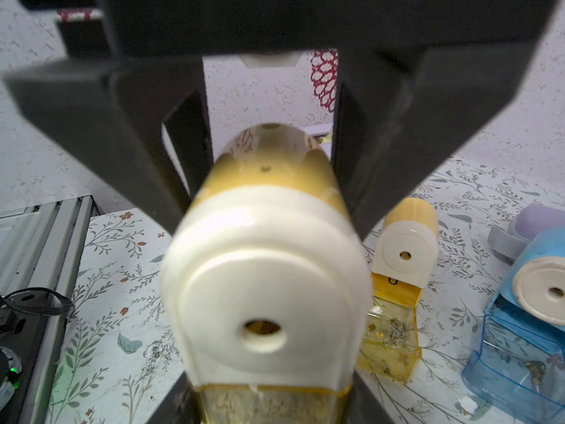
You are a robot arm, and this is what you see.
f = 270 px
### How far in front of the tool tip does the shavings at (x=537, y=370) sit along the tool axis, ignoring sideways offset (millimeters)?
About 83 mm

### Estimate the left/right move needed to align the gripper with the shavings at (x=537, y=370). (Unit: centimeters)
Right by 20.9 cm

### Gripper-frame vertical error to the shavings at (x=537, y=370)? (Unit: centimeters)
Down by 9.7 cm

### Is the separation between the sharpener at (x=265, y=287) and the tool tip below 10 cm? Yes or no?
Yes

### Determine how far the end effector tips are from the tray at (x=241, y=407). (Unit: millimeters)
About 19 mm

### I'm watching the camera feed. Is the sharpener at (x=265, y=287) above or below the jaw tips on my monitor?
Above

